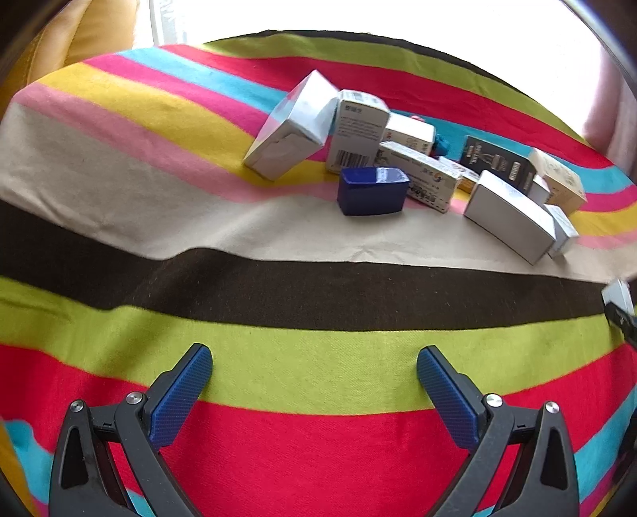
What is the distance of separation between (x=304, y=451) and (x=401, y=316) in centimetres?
8.2

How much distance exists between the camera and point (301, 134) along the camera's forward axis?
0.15 m

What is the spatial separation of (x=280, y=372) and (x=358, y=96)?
21.5 centimetres

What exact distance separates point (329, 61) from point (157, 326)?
0.34 m

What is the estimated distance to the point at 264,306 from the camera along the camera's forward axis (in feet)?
0.41

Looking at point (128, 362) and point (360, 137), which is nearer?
point (128, 362)

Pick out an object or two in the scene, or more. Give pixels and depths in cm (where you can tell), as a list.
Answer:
- striped cloth [159,198]: 13.6 cm
- yellow cushion [80,35]
- dark blue box [372,190]: 15.6 cm
- tilted silver box [292,125]: 14.2 cm

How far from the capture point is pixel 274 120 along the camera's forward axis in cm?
16.3

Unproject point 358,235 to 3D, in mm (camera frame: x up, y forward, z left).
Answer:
(24, 157, -28)

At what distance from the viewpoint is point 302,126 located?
0.14m

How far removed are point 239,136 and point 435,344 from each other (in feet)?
0.68

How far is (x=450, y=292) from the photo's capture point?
0.429ft

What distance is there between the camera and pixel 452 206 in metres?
0.18

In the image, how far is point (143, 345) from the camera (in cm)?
10.3

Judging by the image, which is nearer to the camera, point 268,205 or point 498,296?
point 498,296

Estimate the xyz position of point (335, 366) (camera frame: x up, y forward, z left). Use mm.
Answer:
(-43, 107, -9)

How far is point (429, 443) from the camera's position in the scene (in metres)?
0.08

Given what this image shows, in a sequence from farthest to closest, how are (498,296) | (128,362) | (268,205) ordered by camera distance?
(268,205) → (498,296) → (128,362)
